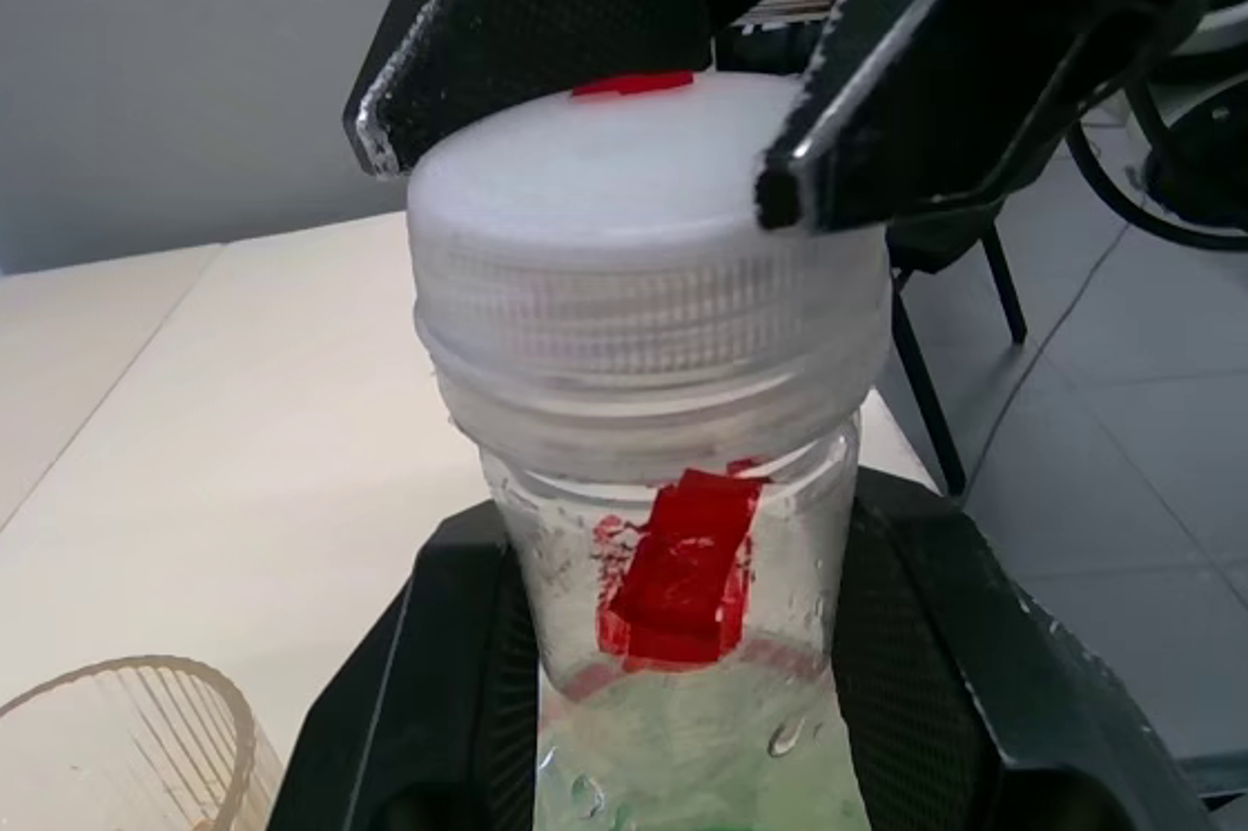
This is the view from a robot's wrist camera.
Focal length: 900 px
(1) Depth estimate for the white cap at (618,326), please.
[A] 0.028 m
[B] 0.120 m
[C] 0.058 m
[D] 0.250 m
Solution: C
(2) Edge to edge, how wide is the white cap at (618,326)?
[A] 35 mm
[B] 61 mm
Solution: A
